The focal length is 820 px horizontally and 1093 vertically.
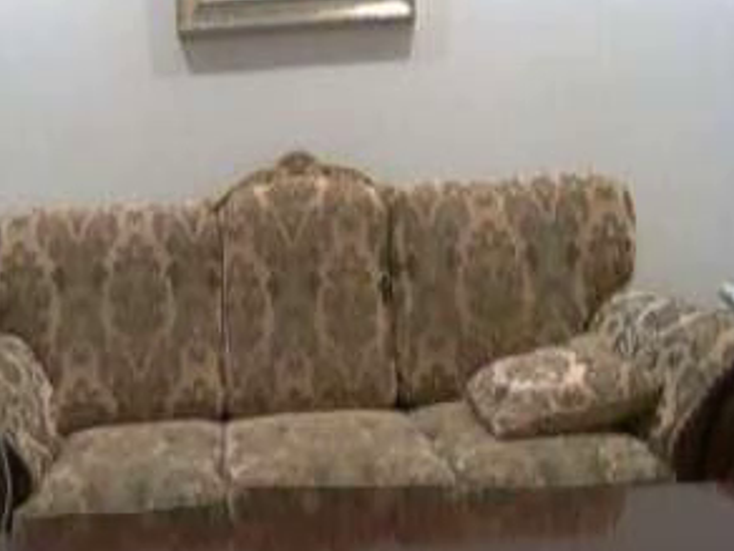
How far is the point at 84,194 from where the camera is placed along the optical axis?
9.023 ft

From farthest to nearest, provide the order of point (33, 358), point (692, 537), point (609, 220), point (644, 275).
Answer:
1. point (644, 275)
2. point (609, 220)
3. point (33, 358)
4. point (692, 537)

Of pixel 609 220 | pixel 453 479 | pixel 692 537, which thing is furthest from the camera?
pixel 609 220

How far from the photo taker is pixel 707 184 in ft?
10.341

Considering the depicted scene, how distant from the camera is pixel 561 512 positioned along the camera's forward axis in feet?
5.297

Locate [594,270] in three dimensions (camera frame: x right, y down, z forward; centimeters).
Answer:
(67.8, -0.3, 273.0)

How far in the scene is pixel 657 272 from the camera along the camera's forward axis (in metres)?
3.117

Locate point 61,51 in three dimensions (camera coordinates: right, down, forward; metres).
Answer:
(-1.039, -0.577, 2.716)

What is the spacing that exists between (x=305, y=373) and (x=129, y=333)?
1.829ft

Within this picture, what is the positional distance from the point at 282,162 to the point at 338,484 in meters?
1.076

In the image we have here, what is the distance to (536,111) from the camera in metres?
3.028

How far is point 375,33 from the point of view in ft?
9.557

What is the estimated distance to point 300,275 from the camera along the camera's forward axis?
2.596 meters

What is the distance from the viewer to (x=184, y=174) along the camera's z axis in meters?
2.813

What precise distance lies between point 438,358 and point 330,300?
359 mm

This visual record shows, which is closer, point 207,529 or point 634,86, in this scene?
point 207,529

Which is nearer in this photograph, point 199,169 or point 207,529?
point 207,529

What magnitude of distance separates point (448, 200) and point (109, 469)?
1249 mm

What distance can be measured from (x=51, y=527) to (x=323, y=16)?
68.29 inches

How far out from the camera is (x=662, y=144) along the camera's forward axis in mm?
3113

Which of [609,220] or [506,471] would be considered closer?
[506,471]

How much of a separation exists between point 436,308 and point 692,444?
783 millimetres

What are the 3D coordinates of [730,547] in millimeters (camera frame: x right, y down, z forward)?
(595, 346, 1481)
